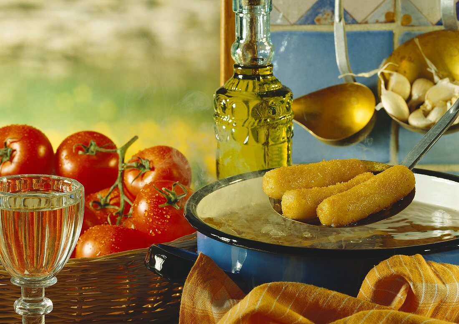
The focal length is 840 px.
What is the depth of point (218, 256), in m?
0.561
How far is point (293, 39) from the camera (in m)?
0.911
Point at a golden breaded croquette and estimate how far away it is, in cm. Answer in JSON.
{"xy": [310, 176], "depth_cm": 61.2}
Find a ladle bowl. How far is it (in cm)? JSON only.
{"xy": [366, 220], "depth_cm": 58.4}
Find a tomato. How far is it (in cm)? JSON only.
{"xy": [109, 241], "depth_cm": 65.9}
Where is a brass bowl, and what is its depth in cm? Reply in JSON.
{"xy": [336, 113], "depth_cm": 90.8}
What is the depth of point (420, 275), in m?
0.531
